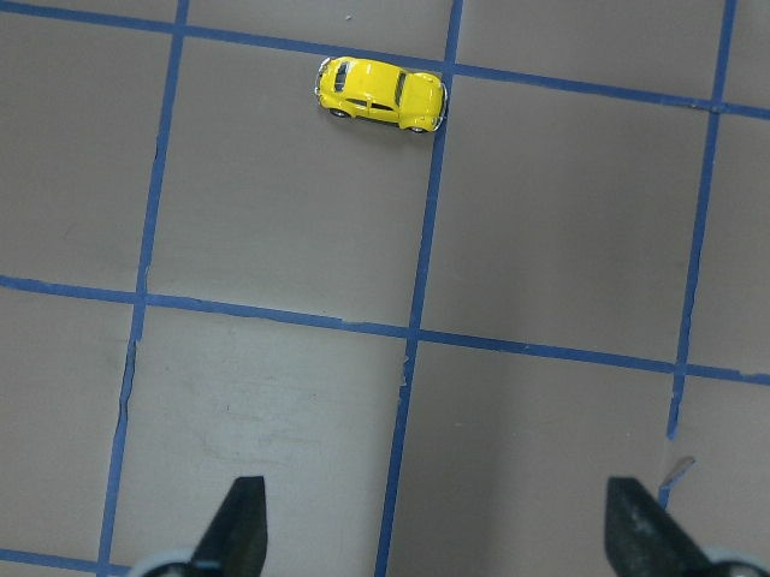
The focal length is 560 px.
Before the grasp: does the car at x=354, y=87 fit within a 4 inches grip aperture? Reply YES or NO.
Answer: YES
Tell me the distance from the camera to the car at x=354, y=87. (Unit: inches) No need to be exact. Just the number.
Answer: 18
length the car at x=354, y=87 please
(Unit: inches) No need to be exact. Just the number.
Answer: 4
